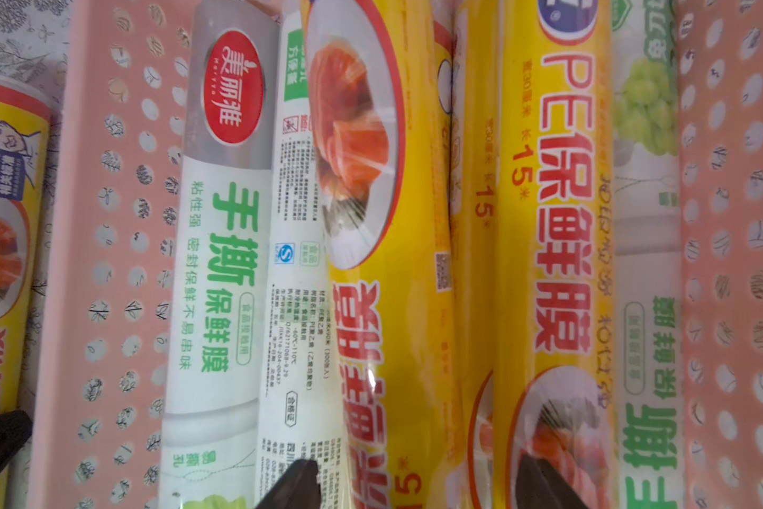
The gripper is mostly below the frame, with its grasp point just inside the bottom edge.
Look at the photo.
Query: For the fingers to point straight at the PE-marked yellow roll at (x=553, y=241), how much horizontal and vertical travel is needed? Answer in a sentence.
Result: The alignment correction needed for the PE-marked yellow roll at (x=553, y=241) in the gripper's frame is 4.4 cm right and 4.7 cm up.
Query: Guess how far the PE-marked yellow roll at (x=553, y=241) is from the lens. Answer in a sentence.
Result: The distance from the camera to the PE-marked yellow roll at (x=553, y=241) is 11.4 cm.
